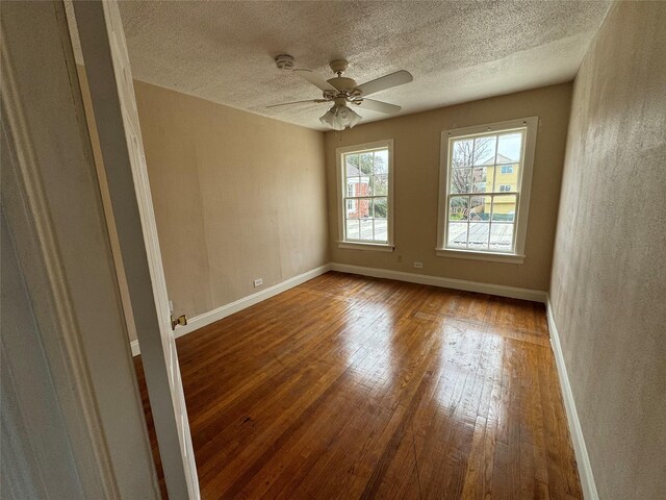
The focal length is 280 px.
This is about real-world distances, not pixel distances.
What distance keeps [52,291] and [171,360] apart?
19.6 inches

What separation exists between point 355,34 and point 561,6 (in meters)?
1.28

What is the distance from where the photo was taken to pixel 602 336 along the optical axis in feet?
4.50

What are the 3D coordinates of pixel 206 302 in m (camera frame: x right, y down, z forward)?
(-1.45, 0.60, 3.21)

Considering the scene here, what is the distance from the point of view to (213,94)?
2.90m

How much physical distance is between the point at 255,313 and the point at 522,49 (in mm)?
3672

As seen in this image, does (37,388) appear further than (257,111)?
No

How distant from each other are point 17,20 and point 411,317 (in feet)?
10.8

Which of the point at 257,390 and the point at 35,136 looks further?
the point at 257,390

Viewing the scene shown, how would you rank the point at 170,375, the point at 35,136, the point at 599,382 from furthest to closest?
the point at 599,382
the point at 170,375
the point at 35,136

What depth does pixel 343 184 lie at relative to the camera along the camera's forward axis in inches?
192

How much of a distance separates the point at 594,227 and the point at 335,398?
1960 millimetres

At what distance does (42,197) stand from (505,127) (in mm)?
4097

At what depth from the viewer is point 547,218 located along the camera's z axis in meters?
3.28

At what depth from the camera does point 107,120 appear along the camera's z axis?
483 millimetres

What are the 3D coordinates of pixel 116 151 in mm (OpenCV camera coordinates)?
(-388, -176, 499)

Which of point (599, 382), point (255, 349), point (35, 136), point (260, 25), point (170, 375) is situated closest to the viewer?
point (35, 136)

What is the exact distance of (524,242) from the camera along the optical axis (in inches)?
136

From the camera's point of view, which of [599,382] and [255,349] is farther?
[255,349]

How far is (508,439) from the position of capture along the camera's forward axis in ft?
5.31

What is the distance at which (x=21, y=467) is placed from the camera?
1.48 ft

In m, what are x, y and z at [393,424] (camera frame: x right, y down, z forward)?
(0.38, 1.08, 1.74)

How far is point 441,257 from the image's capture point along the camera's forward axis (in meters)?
4.11
